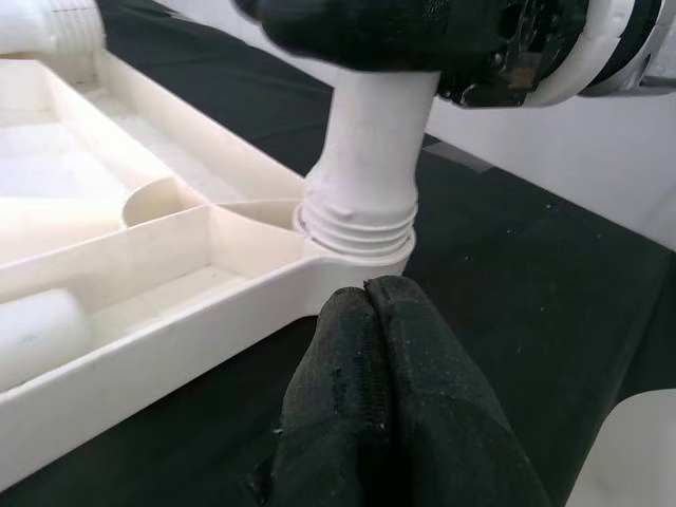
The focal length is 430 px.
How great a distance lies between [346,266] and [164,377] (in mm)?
82

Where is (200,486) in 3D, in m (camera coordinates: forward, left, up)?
(0.143, 0.048, -0.078)

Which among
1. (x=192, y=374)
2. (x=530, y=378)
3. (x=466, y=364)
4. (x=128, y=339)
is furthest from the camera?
(x=530, y=378)

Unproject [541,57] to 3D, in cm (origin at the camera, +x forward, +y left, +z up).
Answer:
(13.5, -6.3, 6.3)

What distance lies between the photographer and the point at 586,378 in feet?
0.71

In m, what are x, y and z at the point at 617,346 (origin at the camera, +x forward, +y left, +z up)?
(0.239, -0.154, -0.052)

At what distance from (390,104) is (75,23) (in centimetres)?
27.7

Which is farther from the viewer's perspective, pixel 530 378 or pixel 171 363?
pixel 530 378

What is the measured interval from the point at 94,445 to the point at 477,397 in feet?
0.46

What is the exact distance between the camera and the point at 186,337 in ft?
0.49

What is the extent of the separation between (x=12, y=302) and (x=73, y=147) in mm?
168

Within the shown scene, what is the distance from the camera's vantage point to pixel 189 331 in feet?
0.48

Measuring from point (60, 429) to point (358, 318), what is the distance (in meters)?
0.11

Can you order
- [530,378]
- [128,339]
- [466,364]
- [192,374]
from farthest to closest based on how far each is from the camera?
[530,378] > [192,374] > [128,339] > [466,364]

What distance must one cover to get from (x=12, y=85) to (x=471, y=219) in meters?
0.33

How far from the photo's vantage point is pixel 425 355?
0.07m

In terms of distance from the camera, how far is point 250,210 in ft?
0.69

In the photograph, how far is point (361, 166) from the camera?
170mm

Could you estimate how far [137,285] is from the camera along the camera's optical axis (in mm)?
190

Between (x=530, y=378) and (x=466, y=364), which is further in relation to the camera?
(x=530, y=378)

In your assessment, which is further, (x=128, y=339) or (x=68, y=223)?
(x=68, y=223)

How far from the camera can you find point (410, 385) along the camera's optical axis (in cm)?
6.3

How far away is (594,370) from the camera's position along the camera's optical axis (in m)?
0.22
